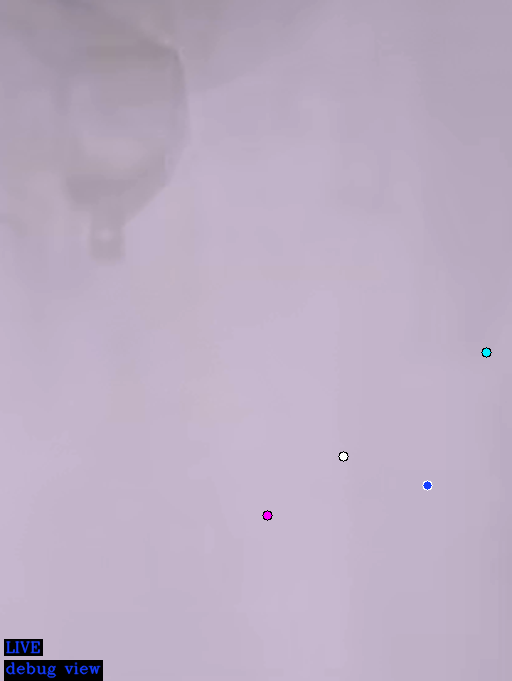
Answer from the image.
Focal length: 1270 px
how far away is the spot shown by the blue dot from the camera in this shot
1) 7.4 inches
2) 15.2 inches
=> 2
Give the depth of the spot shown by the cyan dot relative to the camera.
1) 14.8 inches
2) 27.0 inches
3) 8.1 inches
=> 1
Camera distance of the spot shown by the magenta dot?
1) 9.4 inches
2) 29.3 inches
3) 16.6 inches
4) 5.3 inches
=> 3
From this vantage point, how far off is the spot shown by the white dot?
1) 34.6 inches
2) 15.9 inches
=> 2
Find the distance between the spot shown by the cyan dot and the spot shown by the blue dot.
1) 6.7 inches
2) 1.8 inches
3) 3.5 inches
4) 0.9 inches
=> 2
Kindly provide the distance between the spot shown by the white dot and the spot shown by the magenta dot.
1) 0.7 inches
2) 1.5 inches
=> 2
